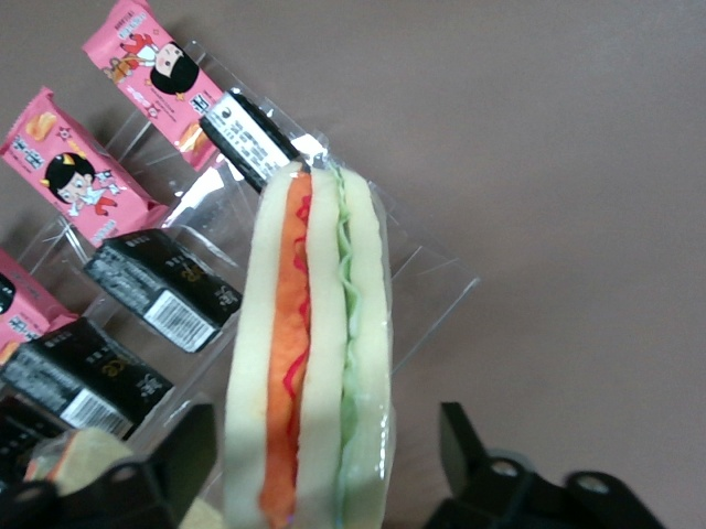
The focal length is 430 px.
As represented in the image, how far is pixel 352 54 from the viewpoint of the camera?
33.8 cm

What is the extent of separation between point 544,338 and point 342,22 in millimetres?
314

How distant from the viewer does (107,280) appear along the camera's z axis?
21.3cm

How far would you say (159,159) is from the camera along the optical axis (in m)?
0.342

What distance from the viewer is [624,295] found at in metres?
0.369

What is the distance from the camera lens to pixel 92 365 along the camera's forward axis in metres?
0.233

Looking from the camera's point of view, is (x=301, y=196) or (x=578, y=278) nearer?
(x=301, y=196)

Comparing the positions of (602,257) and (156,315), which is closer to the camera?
(156,315)

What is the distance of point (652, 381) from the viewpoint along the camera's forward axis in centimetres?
38.0

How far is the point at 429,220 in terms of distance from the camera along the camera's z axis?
1.170ft

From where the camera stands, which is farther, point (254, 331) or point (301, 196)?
point (301, 196)

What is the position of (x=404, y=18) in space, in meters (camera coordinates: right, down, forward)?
(0.037, -0.197, 0.336)

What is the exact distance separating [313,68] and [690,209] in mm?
339

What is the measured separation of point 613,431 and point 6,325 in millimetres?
499

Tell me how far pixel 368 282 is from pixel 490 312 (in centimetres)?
23.9

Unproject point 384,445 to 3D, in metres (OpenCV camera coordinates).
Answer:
(0.008, 0.056, 0.130)

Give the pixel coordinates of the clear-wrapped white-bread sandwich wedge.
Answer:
(314, 353)

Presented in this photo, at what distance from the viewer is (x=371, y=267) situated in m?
0.163
